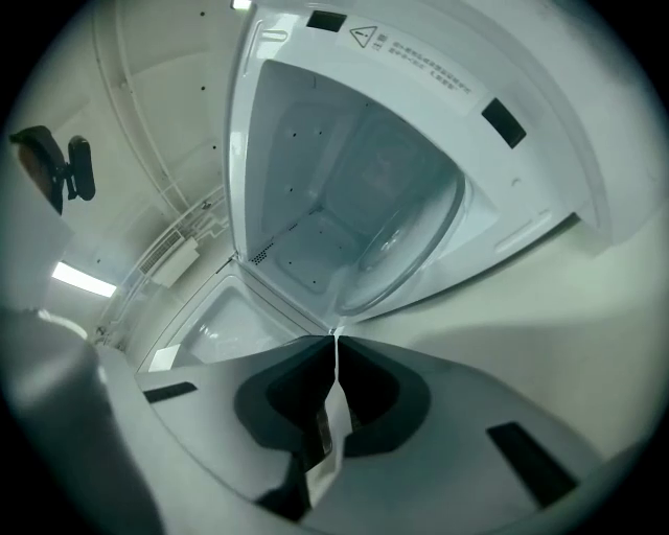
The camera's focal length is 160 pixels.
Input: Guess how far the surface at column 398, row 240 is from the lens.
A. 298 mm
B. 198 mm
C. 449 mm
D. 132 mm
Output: B
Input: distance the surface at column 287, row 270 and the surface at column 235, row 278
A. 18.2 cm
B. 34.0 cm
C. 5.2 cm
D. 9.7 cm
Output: D
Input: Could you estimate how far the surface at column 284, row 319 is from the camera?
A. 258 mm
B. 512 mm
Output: A
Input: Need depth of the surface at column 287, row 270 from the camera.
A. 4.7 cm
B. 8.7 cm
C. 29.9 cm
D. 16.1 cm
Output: C
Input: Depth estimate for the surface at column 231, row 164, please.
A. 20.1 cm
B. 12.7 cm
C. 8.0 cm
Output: B
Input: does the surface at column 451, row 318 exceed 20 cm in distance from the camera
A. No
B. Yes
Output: A
